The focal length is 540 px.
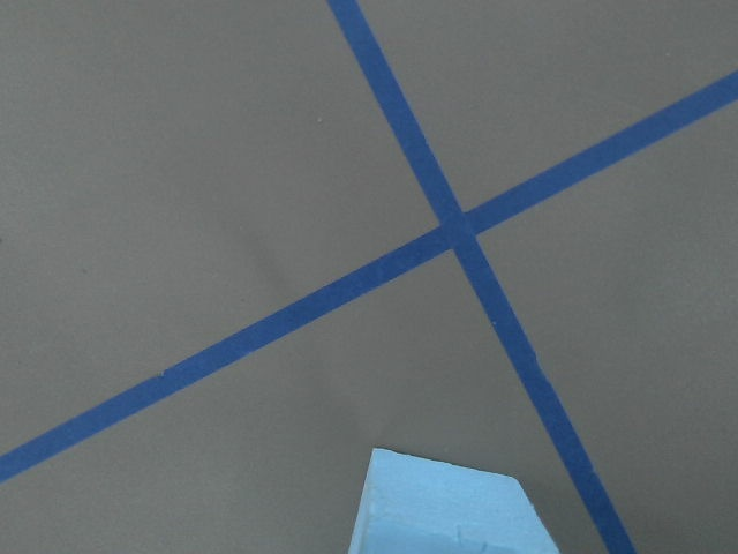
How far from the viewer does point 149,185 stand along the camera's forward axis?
21.5 centimetres

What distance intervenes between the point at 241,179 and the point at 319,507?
0.138 meters

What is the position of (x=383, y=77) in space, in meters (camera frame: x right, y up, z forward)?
(0.006, 0.079, 0.210)

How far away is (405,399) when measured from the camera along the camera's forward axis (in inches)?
8.58

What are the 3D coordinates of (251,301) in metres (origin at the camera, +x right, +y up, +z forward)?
(-0.047, -0.009, 0.217)

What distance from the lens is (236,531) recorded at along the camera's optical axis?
0.223 m

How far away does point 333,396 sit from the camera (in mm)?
219

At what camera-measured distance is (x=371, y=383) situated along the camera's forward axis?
218 millimetres

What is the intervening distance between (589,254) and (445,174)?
2.57 inches

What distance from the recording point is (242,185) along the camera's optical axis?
21.4cm

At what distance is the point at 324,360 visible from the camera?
0.218m

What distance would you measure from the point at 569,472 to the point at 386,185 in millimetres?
138

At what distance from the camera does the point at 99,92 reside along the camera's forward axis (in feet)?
0.698

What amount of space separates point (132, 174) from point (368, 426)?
14.0 cm

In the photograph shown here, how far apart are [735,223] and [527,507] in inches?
5.39

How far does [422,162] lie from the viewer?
0.212 meters

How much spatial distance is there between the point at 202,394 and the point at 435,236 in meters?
0.115

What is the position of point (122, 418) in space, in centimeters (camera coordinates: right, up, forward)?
(-10.2, -5.8, 22.2)
